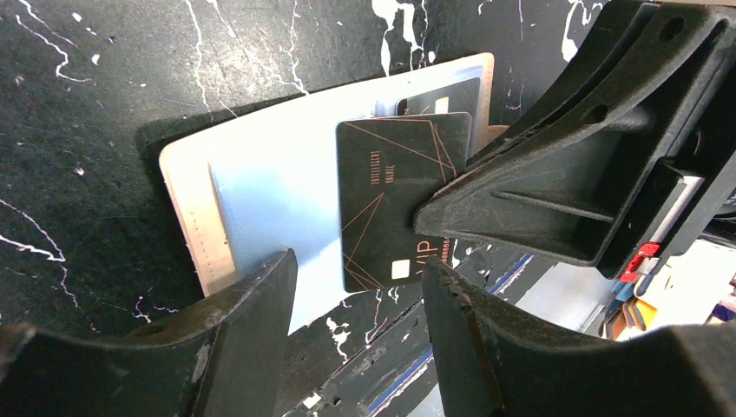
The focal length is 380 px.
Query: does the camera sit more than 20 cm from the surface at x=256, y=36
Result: no
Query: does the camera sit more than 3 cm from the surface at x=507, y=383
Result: yes
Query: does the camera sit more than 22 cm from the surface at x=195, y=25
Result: no
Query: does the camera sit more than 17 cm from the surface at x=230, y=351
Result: no
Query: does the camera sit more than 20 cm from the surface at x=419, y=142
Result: no
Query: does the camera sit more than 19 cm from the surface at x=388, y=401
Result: yes
